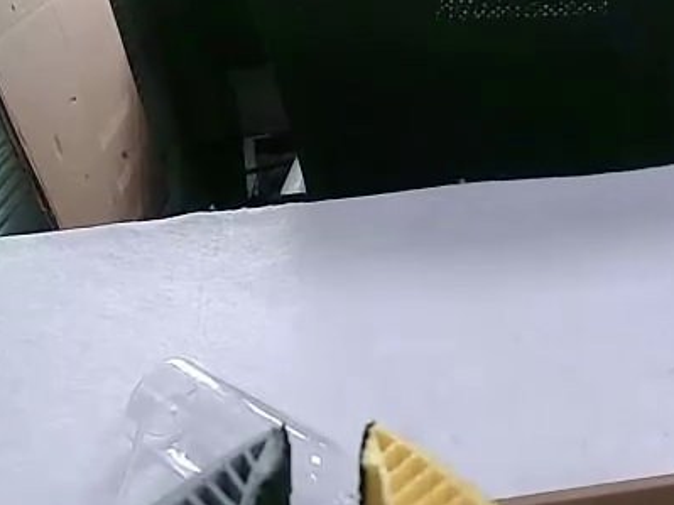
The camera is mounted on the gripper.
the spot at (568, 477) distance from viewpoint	27 centimeters
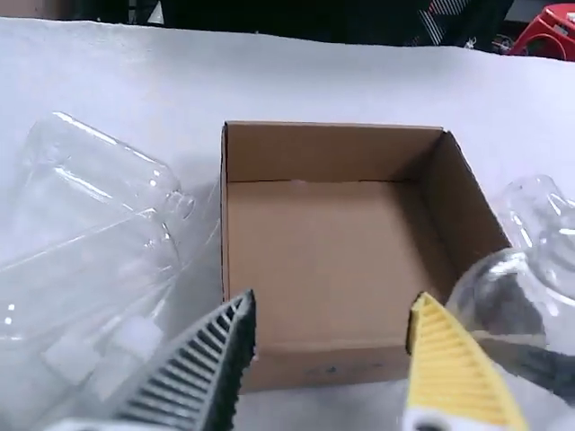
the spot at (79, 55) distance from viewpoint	36 centimeters
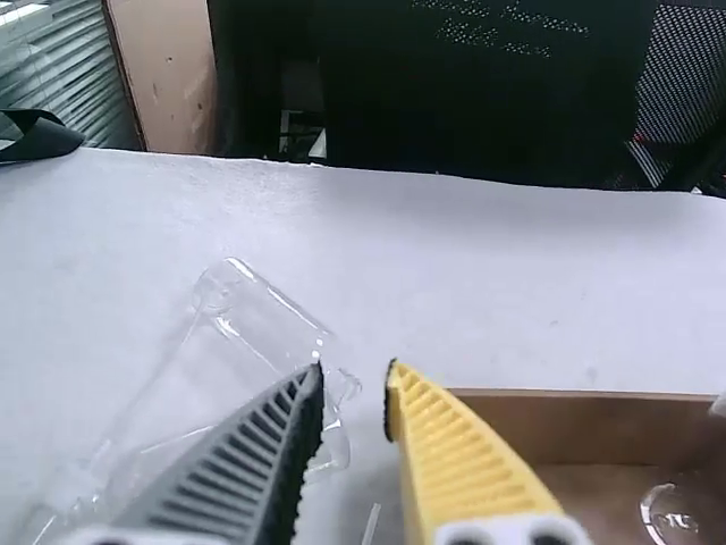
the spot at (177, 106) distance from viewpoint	97 centimeters
